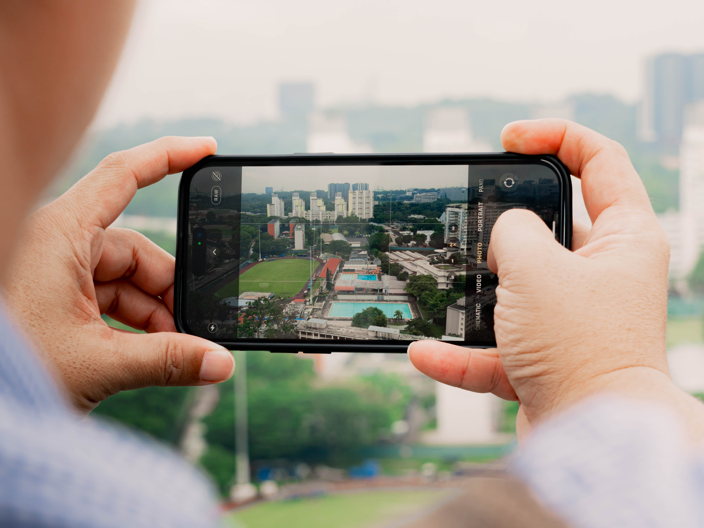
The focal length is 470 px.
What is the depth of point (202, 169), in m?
0.180
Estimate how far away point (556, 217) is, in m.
0.166
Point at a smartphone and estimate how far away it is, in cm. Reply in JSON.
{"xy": [351, 245], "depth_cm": 18.0}
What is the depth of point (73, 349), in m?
0.151
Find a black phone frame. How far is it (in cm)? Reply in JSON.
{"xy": [346, 160], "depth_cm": 17.6}
